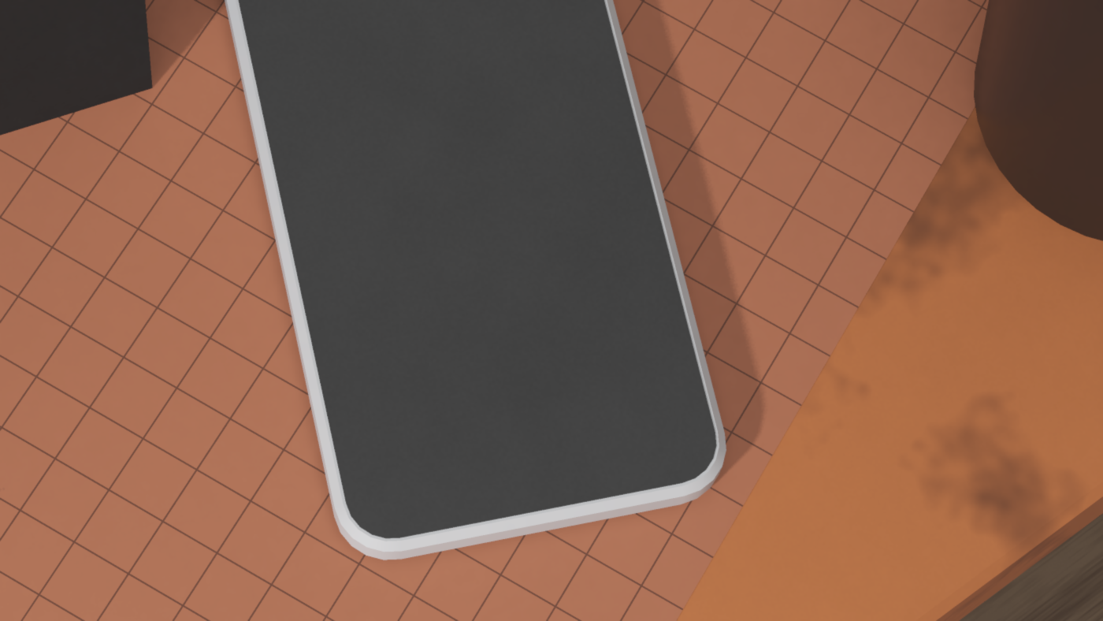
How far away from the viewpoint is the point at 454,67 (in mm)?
607

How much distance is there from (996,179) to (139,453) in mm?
171

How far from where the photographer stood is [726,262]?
1.990 ft

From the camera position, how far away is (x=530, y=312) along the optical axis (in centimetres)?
59.1

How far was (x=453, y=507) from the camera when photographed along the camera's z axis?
57.6 centimetres

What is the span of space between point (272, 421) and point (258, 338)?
0.016 m

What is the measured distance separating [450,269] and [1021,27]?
4.45 inches

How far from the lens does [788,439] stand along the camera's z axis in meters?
0.595

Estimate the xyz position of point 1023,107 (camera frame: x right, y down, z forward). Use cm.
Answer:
(8.6, -3.7, 58.5)

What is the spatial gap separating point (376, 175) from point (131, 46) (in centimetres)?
5.1

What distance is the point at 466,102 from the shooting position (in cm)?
60.5

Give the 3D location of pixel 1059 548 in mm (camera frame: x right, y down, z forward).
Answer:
(209, 98, 1323)

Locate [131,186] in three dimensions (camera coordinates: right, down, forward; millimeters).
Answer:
(-79, -23, 602)

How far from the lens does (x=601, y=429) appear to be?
58.4cm

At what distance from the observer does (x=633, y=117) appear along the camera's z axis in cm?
60.7

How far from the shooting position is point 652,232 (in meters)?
0.598

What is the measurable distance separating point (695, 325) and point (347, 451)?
6.9cm

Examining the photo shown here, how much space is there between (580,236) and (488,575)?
66 millimetres
